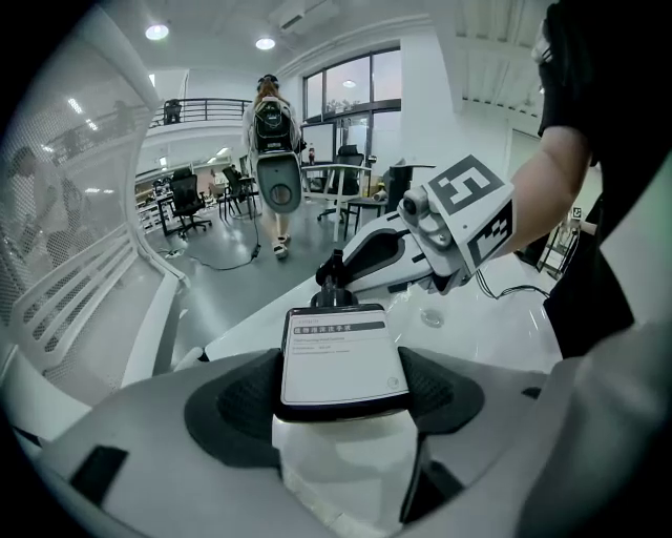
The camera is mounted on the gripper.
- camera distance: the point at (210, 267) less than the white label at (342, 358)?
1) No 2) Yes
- 1
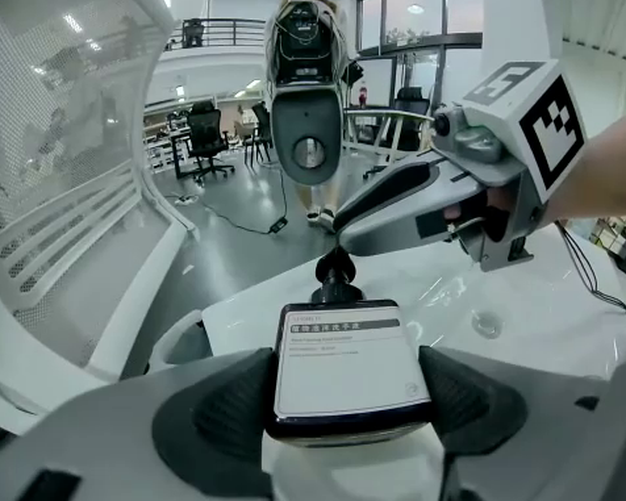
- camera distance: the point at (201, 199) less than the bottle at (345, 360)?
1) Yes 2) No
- 2
